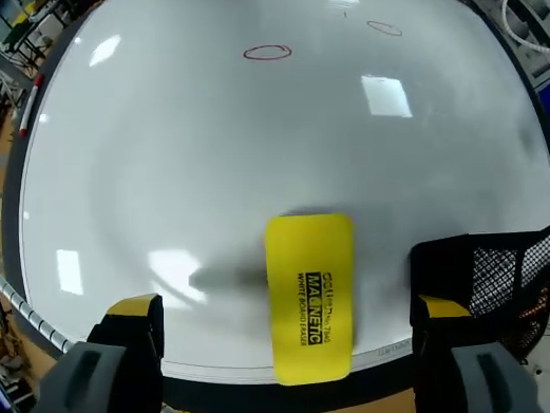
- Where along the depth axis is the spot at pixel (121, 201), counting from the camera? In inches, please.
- About 5.8 inches from the camera.
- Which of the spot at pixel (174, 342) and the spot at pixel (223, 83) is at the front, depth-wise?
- The spot at pixel (174, 342) is nearer.
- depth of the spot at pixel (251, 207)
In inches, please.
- About 5.8 inches from the camera.
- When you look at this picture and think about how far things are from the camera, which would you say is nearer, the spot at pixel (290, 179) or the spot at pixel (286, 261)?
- It looks like the spot at pixel (286, 261) is nearer.
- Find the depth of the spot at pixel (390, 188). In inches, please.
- Approximately 5.8 inches.
